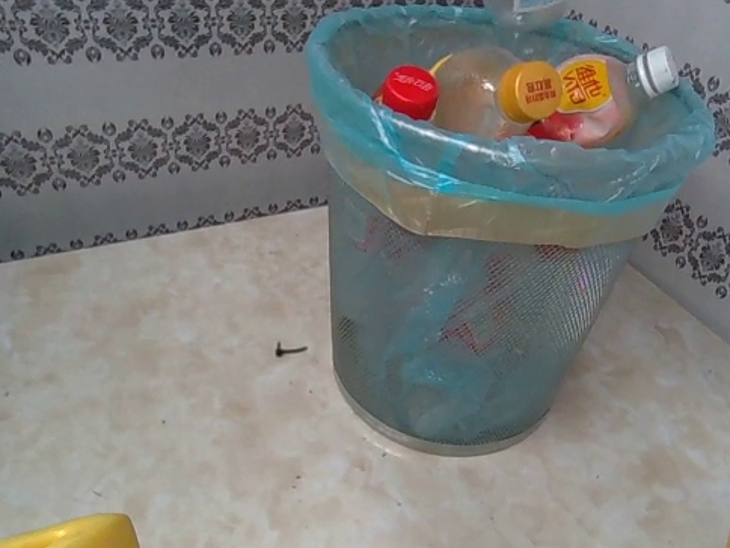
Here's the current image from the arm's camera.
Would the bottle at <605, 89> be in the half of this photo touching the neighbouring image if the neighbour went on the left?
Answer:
no
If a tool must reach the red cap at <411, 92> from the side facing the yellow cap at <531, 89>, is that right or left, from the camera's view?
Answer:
right
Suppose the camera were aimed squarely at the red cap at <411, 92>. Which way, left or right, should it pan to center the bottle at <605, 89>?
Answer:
right
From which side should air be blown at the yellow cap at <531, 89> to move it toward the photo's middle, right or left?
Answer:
right
